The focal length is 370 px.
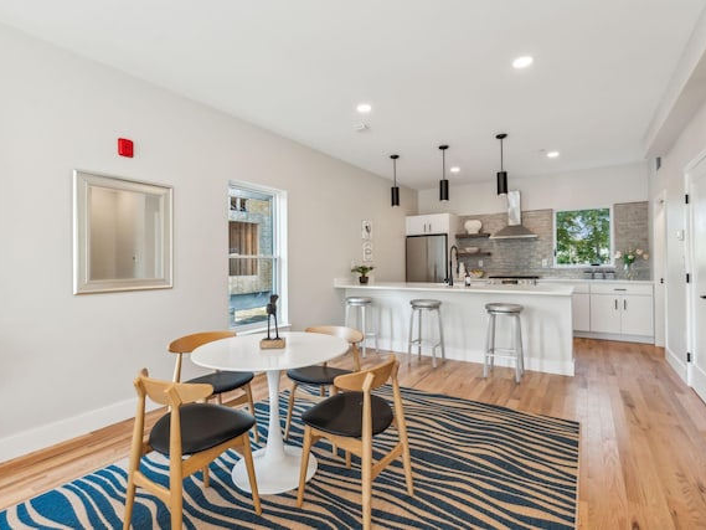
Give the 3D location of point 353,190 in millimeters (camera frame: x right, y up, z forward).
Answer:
(-2, 1125, 5637)

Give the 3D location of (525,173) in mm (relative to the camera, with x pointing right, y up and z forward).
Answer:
(2914, 1552, 6321)

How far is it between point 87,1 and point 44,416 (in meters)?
2.61

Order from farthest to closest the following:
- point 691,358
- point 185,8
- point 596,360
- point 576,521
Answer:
point 596,360, point 691,358, point 185,8, point 576,521

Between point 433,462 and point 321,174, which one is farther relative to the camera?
point 321,174

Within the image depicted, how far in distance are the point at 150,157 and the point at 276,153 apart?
4.94ft

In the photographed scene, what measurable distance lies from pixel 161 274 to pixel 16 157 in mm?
1220

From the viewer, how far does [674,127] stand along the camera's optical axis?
3556mm

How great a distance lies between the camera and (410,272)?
7.17 meters

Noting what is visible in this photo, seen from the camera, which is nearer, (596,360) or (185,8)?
(185,8)

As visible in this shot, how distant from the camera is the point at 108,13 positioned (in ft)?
7.34

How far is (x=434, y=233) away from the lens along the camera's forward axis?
697 cm

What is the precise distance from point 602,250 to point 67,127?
23.2 feet

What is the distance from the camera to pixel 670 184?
4254mm

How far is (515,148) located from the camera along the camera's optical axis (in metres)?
4.92

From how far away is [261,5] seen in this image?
218cm

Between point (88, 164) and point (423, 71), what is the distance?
2.61m

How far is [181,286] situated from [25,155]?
4.62 feet

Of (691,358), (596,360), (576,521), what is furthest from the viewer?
(596,360)

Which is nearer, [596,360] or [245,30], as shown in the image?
[245,30]

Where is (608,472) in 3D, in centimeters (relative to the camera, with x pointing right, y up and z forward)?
(148, -120, 216)

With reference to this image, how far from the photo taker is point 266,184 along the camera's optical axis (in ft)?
13.7

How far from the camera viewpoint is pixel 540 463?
88.7 inches
